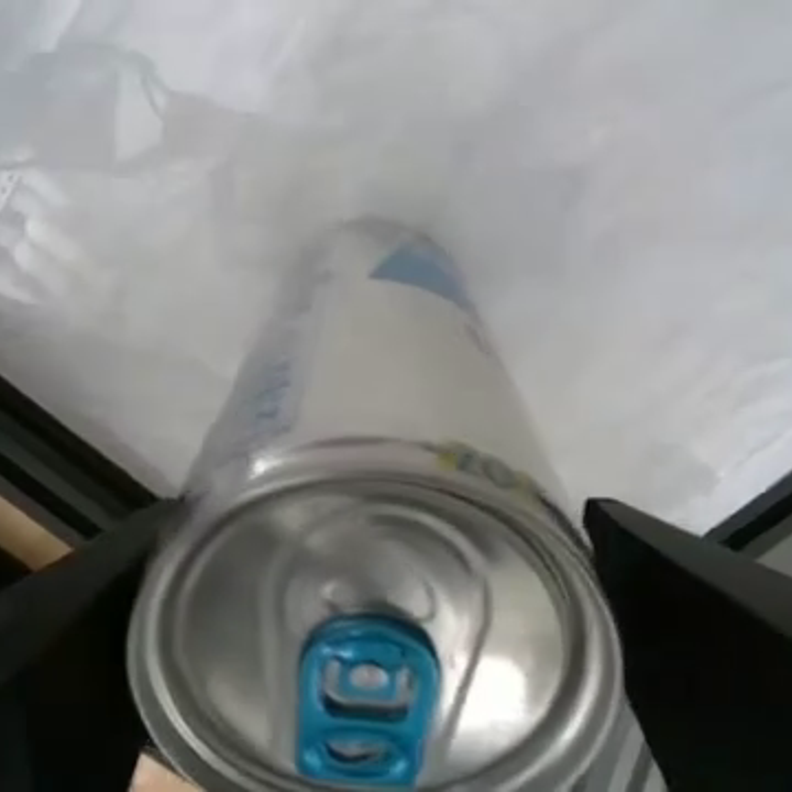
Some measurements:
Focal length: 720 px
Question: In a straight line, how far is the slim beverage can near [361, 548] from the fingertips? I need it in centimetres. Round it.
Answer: 3

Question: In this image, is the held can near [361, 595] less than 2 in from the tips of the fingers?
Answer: yes

